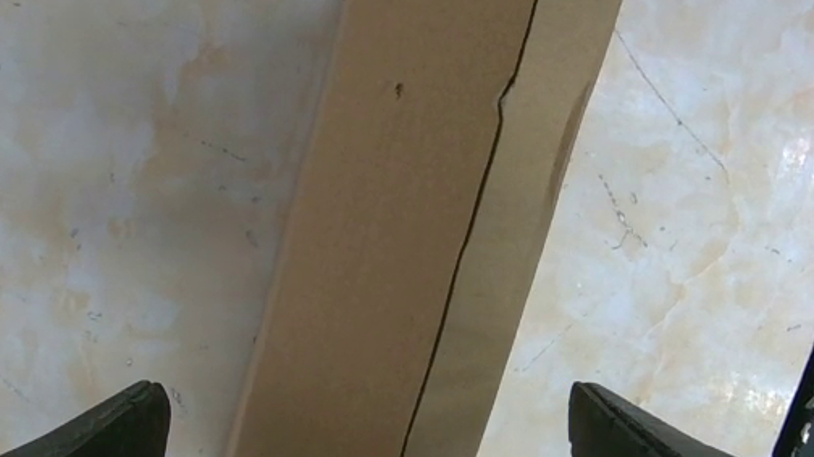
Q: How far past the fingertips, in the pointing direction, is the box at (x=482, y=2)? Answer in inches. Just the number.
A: 1.2
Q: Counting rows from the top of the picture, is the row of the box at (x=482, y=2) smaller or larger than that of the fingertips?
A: smaller
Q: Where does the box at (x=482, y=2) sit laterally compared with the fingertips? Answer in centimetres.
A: 1.9 to the right
